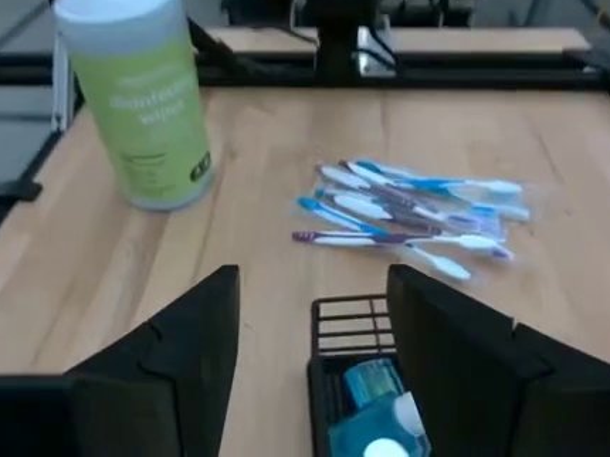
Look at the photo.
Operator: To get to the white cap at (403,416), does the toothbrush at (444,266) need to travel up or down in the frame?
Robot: down
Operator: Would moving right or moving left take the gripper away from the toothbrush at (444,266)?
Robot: left
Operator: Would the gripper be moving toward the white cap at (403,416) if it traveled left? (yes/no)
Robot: no
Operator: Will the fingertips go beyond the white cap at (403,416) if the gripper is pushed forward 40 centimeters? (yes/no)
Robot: yes
